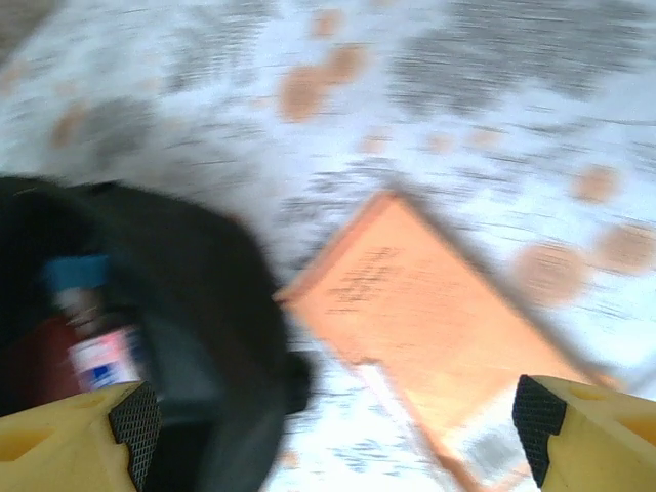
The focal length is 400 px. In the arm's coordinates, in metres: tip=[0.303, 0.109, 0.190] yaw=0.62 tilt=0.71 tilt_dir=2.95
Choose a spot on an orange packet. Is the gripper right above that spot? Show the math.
Orange packet: at (441, 319)
Going straight down, the gripper lands at: (473, 319)
Error right in the image ~ -0.019 m
Error up in the image ~ 0.000 m
Image right, in the arm's axes = (cos(yaw), sin(yaw)) = (cos(0.62), sin(0.62)) = (0.814, 0.581)
Image up, in the arm's axes = (-sin(yaw), cos(yaw)) = (-0.581, 0.814)
Move = error right * image right + error up * image up = -0.019 * (0.814, 0.581) + 0.000 * (-0.581, 0.814) = (-0.015, -0.011) m
Target = tip + move = (0.303, 0.109) + (-0.015, -0.011) = (0.288, 0.098) m
Length of the move = sqrt((-0.015)**2 + (-0.011)**2) = 0.019 m
Lined up (within 0.02 m)? 0.019 < 0.02, so yes
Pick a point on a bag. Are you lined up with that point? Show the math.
Bag: at (175, 297)
Going straight down, the gripper lands at: (473, 319)
Error right in the image ~ -0.153 m
Error up in the image ~ 0.015 m
Image right, in the arm's axes = (cos(yaw), sin(yaw)) = (cos(0.62), sin(0.62)) = (0.814, 0.581)
Image up, in the arm's axes = (-sin(yaw), cos(yaw)) = (-0.581, 0.814)
Move = error right * image right + error up * image up = -0.153 * (0.814, 0.581) + 0.015 * (-0.581, 0.814) = (-0.133, -0.077) m
Target = tip + move = (0.303, 0.109) + (-0.133, -0.077) = (0.170, 0.032) m
Length of the move = sqrt((-0.133)**2 + (-0.077)**2) = 0.154 m
Lined up (within 0.02 m)? 0.154 >= 0.02, so no
